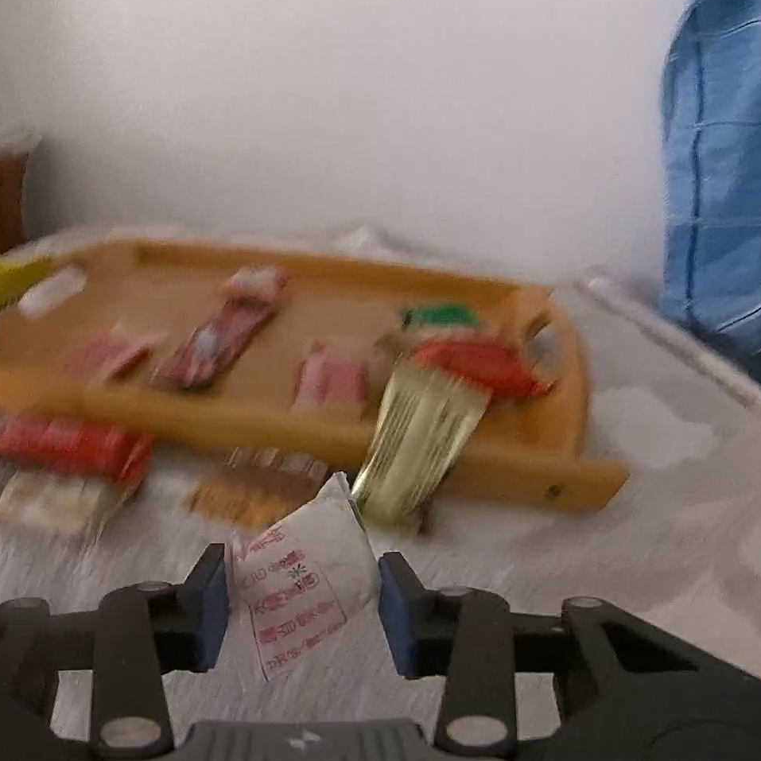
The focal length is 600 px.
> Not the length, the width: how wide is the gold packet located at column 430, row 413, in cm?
approx. 3 cm
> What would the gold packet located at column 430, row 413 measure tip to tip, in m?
approx. 0.07 m
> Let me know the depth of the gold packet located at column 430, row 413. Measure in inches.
approx. 9 in
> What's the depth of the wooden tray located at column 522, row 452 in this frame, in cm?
approx. 24 cm
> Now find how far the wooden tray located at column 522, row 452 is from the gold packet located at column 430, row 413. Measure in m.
approx. 0.05 m
